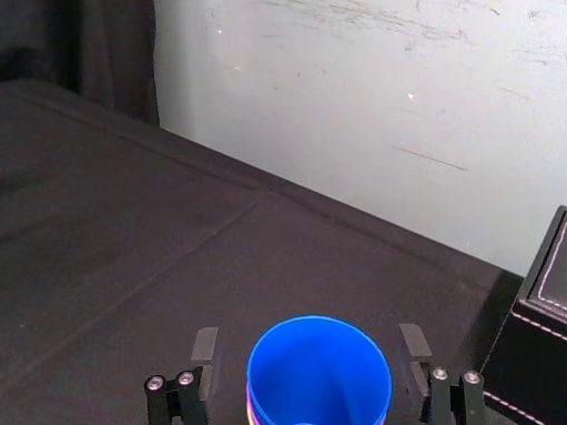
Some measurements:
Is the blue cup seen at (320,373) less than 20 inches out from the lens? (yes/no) Yes.
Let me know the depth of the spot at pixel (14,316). Approximately 13.5 inches.
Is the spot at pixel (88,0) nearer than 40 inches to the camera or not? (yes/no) Yes.
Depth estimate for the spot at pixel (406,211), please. Approximately 29.5 inches.
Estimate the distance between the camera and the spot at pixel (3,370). Approximately 12.0 inches.
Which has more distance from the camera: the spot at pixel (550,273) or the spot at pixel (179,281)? The spot at pixel (179,281).
